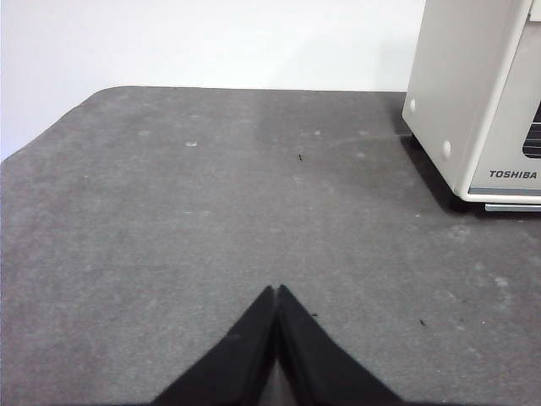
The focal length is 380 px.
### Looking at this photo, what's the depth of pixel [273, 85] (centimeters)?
Roughly 70.7 centimeters.

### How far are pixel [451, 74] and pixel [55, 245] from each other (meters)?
Estimated: 0.391 meters.

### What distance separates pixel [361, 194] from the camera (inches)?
About 16.0 inches.

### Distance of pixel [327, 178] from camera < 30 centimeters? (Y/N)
N.

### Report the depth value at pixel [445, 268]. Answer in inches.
12.4 inches, roughly.

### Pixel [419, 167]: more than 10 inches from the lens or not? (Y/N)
Y.

